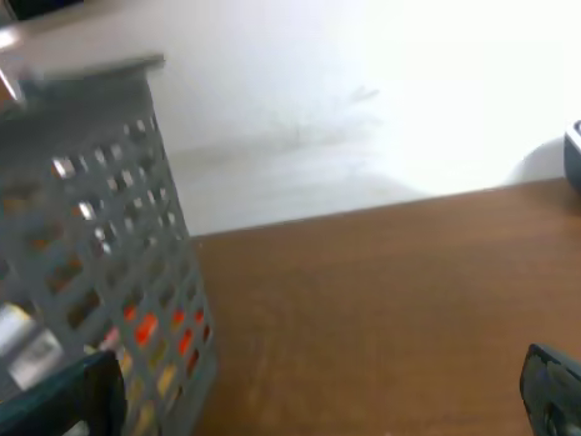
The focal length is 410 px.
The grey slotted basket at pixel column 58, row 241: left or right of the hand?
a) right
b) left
b
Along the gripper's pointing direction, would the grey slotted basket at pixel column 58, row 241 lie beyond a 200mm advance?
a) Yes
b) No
b
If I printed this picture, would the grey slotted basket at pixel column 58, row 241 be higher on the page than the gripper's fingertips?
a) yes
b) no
a
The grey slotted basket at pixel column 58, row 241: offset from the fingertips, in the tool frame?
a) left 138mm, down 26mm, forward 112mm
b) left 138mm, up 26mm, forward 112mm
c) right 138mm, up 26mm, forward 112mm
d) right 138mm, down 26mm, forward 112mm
a
